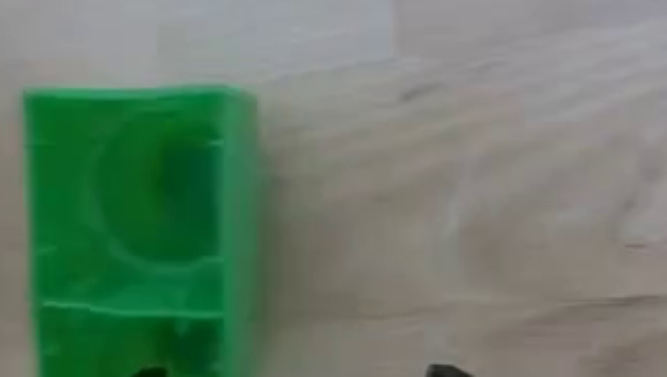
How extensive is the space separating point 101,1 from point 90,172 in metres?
0.04

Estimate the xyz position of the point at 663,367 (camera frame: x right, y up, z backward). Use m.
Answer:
(0.061, -0.034, -0.133)

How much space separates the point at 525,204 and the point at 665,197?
0.02 m

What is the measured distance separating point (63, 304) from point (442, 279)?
2.86 inches

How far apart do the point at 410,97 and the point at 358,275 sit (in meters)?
0.04

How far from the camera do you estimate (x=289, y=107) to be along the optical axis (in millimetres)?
137

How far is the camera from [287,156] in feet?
0.45

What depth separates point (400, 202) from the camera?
0.14 m

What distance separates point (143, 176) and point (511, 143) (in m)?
0.07

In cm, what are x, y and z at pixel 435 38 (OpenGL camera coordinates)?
(1.8, 2.7, -13.2)

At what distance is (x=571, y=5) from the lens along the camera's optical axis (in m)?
0.13

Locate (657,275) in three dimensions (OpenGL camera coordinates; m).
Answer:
(0.058, -0.016, -0.132)

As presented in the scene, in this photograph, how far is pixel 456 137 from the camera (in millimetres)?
134

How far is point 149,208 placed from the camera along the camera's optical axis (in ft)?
0.40

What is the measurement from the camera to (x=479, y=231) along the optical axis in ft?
0.44

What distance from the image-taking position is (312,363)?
14.2cm

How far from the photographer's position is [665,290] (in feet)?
0.43

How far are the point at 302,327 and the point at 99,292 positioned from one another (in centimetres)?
4.5

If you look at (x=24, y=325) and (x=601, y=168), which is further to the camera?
(x=24, y=325)
